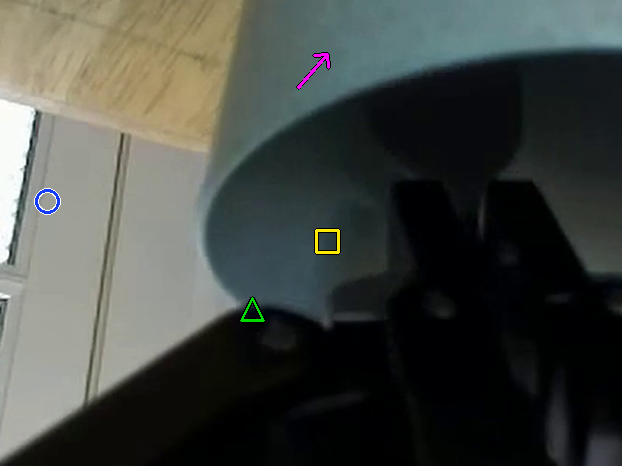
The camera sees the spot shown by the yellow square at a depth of 18.0 centimeters.
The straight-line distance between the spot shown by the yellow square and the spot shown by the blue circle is 137.5 centimeters.
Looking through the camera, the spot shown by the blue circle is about 150.7 centimeters away.
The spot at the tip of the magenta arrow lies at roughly 12.5 centimeters from the camera.
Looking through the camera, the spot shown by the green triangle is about 12.3 centimeters away.
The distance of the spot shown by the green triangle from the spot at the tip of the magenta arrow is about 2.9 centimeters.
